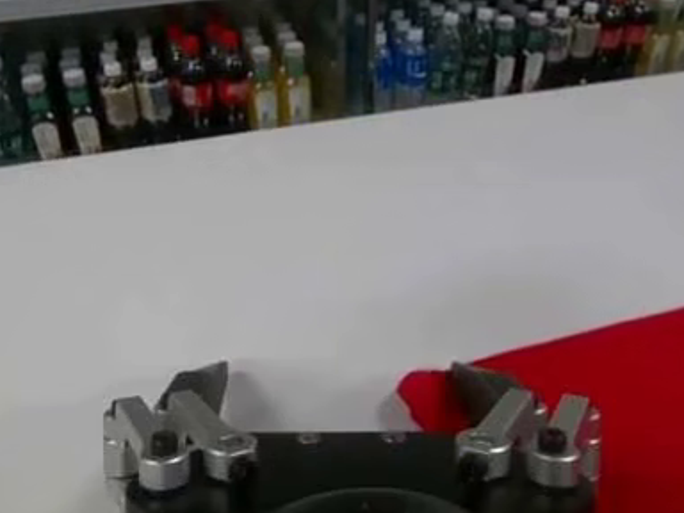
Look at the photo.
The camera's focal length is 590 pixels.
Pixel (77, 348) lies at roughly 0.247 m from the camera.
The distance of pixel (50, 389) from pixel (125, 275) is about 0.070 m.
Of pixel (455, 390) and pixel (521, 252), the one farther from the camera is pixel (521, 252).
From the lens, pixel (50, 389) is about 0.230 m away.
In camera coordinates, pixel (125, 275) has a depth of 0.283 m.
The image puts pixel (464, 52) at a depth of 1.288 m.
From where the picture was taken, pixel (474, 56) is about 1.297 m away.
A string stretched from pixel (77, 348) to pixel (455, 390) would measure 0.158 m.
